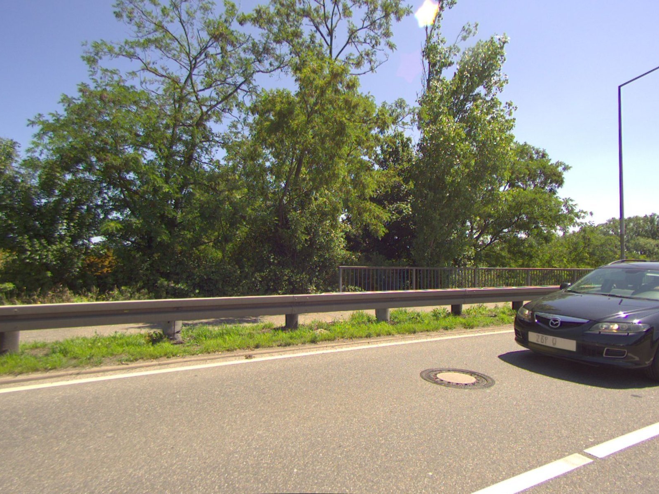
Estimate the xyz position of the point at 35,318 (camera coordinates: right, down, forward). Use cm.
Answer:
(-363, 84, 482)

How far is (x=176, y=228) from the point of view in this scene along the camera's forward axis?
10409mm

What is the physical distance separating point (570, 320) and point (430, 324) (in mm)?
2500

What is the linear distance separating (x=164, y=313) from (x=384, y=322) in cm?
390

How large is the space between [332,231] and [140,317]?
25.6 ft

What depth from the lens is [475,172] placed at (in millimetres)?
13373

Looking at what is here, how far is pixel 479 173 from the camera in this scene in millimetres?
13236

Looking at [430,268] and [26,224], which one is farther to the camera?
[430,268]

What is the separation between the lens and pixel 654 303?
5.33 m

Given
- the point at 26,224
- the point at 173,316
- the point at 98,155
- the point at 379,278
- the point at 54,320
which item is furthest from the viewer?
the point at 379,278

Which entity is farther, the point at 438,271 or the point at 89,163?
the point at 438,271

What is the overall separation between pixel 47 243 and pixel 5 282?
1058mm

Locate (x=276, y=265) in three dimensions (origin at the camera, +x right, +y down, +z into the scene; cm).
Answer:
(-148, 51, 1132)

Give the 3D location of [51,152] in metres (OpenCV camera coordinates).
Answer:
(-6.00, -1.95, 8.48)

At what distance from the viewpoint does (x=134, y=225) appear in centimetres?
931

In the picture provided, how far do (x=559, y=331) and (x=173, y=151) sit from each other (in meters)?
9.85

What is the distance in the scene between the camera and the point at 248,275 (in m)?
10.9

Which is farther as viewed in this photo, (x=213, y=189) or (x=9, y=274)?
(x=213, y=189)

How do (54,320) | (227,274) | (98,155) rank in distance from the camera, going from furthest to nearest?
(227,274)
(98,155)
(54,320)

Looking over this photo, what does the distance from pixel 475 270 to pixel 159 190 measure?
10.1 metres

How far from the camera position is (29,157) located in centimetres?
916

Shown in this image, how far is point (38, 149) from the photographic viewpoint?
408 inches

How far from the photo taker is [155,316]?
5.49m
